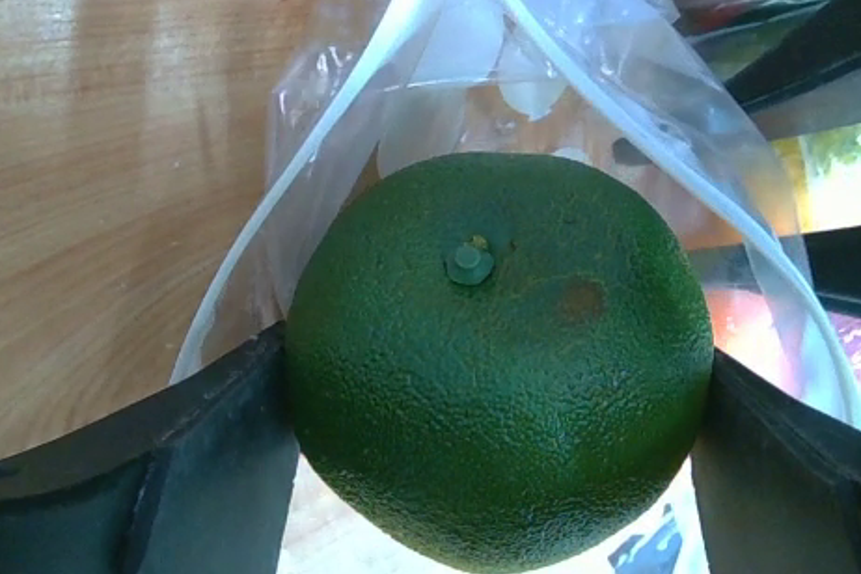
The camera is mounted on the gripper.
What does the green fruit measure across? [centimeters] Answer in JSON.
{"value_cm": 6.7}
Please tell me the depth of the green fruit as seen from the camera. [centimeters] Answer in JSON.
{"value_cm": 10.4}
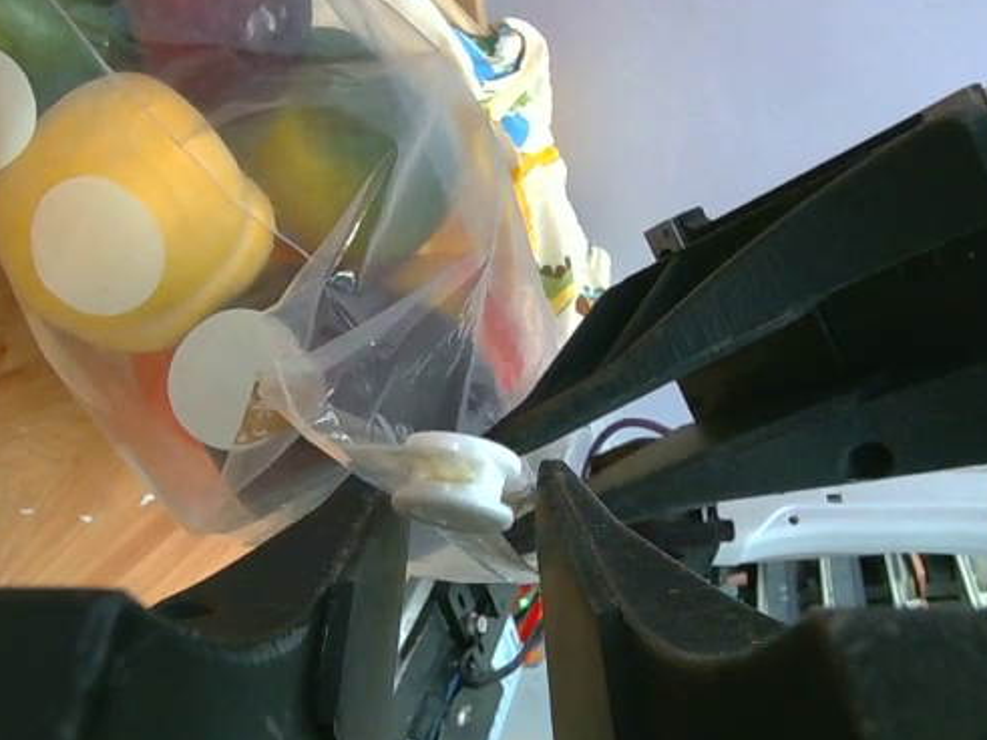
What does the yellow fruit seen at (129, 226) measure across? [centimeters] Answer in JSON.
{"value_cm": 6.0}
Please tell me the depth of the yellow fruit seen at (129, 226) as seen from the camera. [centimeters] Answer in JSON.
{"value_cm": 17.6}
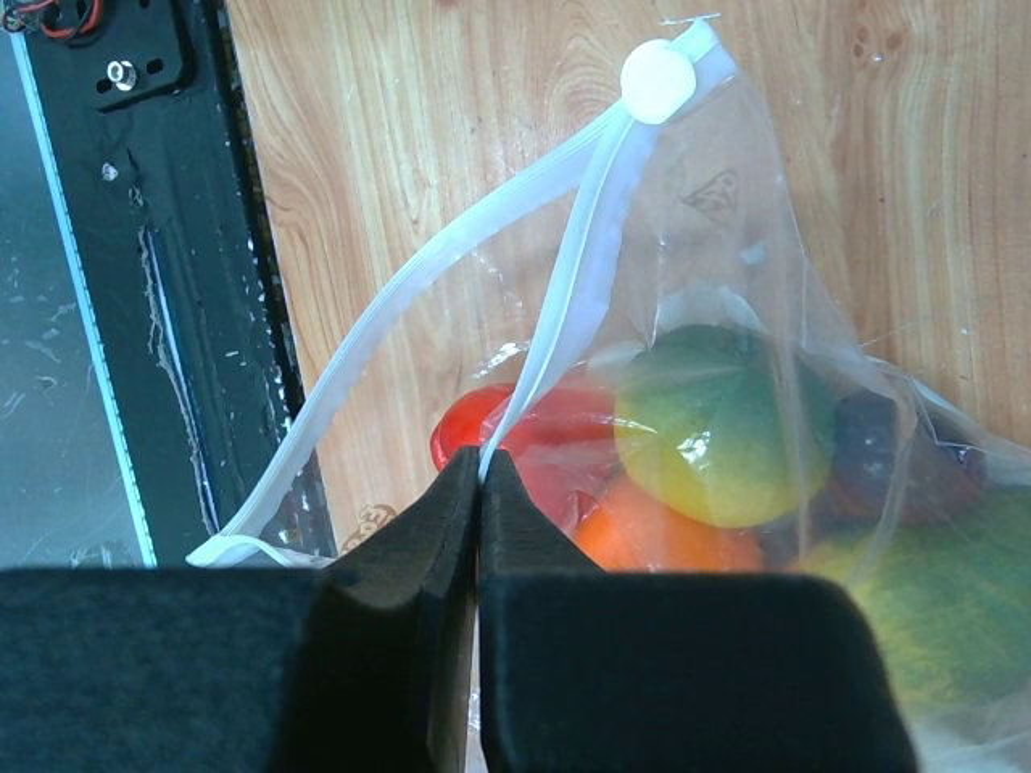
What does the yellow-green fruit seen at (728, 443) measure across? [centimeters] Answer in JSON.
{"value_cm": 8.2}
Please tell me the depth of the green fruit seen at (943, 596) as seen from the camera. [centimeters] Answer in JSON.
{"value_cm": 21.0}
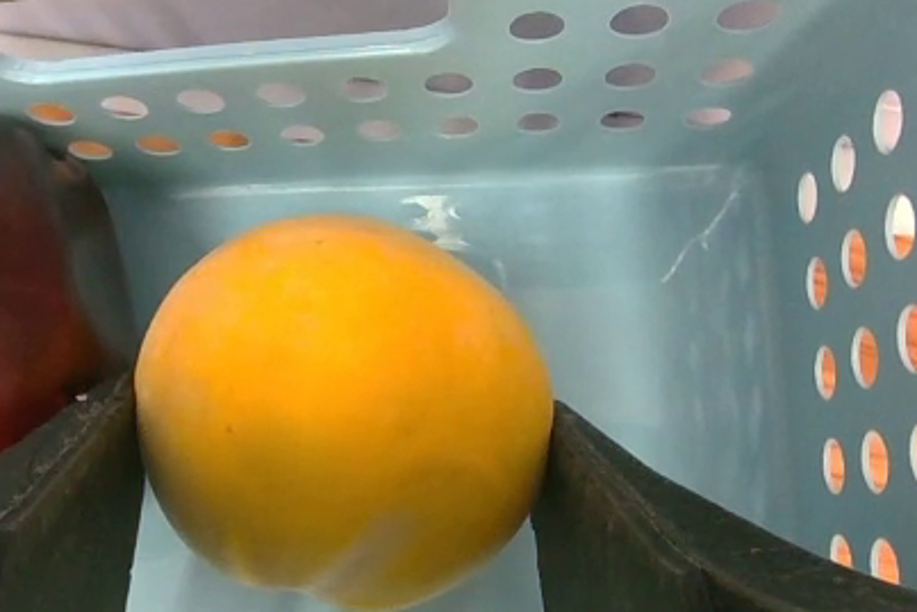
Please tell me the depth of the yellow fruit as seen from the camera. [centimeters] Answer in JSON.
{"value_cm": 10.8}
